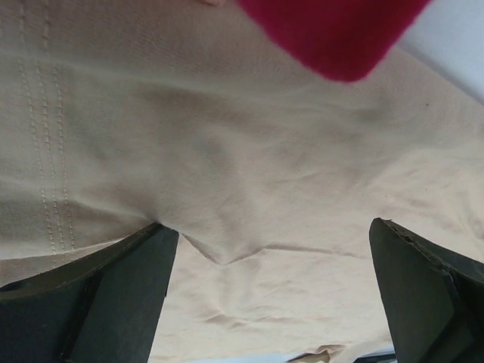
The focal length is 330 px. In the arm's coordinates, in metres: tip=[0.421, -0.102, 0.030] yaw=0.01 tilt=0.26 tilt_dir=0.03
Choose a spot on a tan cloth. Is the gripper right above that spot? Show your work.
Tan cloth: pixel (266, 189)
Going straight down, the gripper lands at: (272, 204)
Offset right in the picture ≈ -0.002 m
Offset up in the picture ≈ 0.012 m
Picture right, in the arm's axes = (cos(yaw), sin(yaw)) = (cos(0.01), sin(0.01)) = (1.000, 0.010)
Picture up, in the arm's axes = (-sin(yaw), cos(yaw)) = (-0.010, 1.000)
Move = offset right × picture right + offset up × picture up = -0.002 × (1.000, 0.010) + 0.012 × (-0.010, 1.000) = (-0.002, 0.012) m
Goal = tip + move = (0.421, -0.102) + (-0.002, 0.012) = (0.419, -0.090) m
Length of the move = √((-0.002)² + 0.012²) = 0.012 m
Lined up (within 0.02 m)? 0.012 < 0.02, so yes
